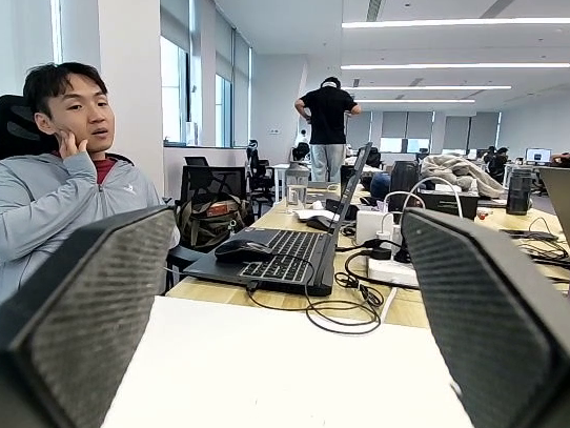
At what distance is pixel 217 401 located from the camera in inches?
11.58

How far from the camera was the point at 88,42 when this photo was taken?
4.140 ft

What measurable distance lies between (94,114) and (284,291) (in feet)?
2.395

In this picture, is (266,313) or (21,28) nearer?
(266,313)

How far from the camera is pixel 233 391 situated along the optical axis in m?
0.305

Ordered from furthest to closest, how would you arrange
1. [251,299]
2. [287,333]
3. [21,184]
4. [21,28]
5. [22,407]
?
[21,28], [21,184], [251,299], [287,333], [22,407]

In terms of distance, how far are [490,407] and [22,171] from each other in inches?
40.13

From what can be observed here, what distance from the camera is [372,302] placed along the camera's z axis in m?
0.490

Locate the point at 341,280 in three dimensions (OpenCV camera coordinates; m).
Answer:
(0.103, 0.121, 0.586)

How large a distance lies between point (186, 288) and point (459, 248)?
0.524 metres

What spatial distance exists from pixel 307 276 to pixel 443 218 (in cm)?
48.9

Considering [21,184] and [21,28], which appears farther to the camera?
[21,28]

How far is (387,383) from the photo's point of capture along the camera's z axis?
321 millimetres

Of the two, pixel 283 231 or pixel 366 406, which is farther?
pixel 283 231

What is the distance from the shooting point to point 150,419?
0.896 ft

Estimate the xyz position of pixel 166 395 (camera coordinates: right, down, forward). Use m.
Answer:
(-0.108, 0.167, 0.299)

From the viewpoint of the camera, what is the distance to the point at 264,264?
24.16 inches

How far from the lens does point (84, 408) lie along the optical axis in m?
0.061

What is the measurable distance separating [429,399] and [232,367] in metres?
0.194

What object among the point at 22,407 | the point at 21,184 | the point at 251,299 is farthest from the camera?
the point at 21,184

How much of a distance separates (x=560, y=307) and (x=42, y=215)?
0.905 metres

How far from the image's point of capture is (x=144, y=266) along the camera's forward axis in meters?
0.080

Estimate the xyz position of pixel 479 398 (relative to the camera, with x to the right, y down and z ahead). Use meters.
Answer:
(0.038, 0.036, 0.064)
